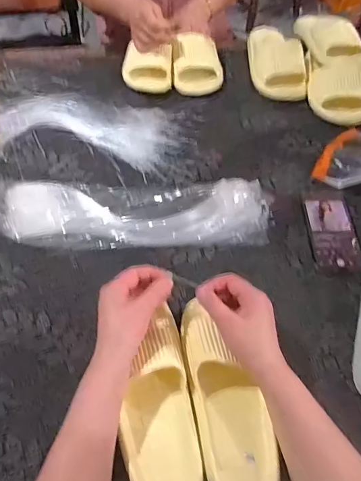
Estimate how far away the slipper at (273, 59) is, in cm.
92.9
